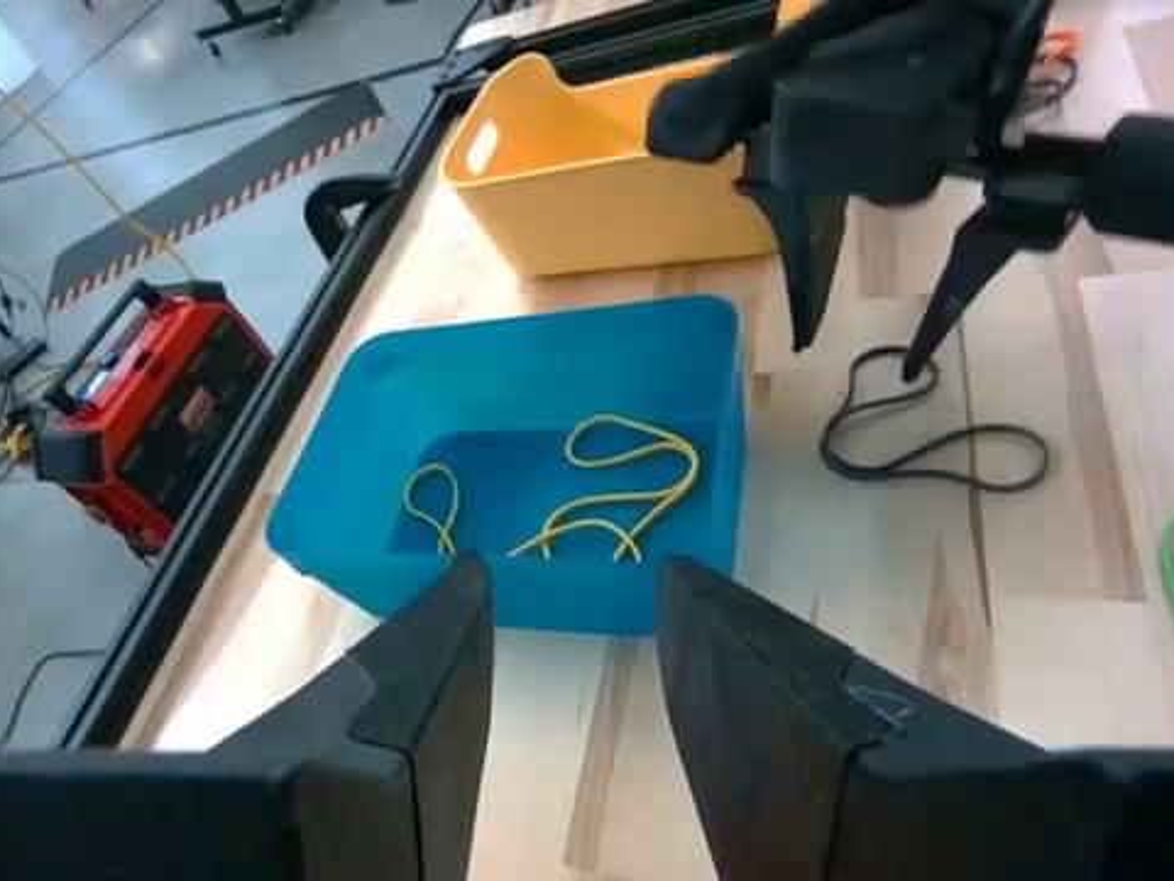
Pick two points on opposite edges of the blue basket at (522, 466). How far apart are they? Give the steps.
Real size ≈ 13.6 cm
Edges: (506, 319), (506, 627)
Size in pixels = 627 − 319 = 308 px
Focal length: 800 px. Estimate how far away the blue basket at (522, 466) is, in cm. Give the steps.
Distance from the camera = focal length × real size / size in pixels = 800 × 13.6 / 308 = 35.3 cm
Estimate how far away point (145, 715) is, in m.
0.377
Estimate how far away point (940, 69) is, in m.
0.207
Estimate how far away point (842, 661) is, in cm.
7.3
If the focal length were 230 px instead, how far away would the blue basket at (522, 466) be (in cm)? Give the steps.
Distance from the camera = focal length × real size / size in pixels = 230 × 13.6 / 308 = 10.2 cm
